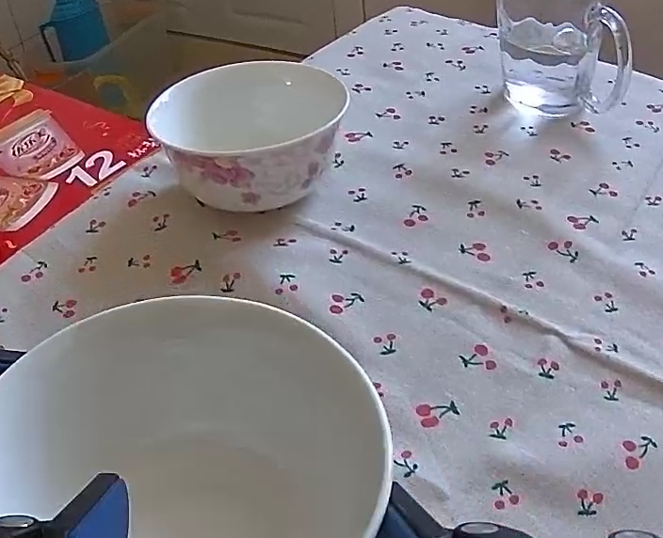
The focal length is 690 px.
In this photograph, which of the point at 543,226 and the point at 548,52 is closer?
the point at 543,226

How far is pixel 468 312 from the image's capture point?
326mm

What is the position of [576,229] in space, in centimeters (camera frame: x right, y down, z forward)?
(13.3, -2.3, 36.4)

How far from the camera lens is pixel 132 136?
528mm

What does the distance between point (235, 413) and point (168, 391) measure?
18 millimetres

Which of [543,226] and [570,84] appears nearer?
[543,226]

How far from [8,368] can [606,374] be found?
24.3cm

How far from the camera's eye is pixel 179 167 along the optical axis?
362mm

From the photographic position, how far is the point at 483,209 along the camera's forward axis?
383 mm

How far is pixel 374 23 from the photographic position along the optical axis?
587 millimetres

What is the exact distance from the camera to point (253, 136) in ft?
1.40

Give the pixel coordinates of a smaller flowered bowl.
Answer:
[250,134]

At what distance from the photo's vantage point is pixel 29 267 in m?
0.38

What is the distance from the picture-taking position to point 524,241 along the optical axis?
1.186ft

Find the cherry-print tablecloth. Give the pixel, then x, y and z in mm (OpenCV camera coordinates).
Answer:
[556, 326], at (104, 25, 314)

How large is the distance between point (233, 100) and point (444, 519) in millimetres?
281

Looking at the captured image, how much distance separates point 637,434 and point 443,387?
3.40 inches

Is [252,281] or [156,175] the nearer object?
[252,281]

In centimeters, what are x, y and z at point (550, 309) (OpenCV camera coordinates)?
(10.5, 1.8, 32.4)
